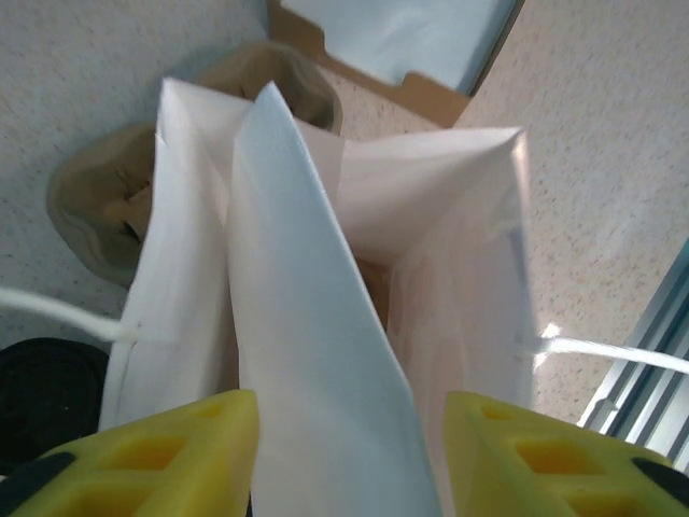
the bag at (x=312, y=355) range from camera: 11.1 centimetres
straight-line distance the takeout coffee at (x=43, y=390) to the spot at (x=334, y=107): 29.7 centimetres
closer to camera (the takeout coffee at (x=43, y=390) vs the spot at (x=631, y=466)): The spot at (x=631, y=466)
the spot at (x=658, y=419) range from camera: 38.1 centimetres
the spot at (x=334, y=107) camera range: 31.4 centimetres
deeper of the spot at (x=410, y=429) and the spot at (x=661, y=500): The spot at (x=410, y=429)
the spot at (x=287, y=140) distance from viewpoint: 11.2 centimetres
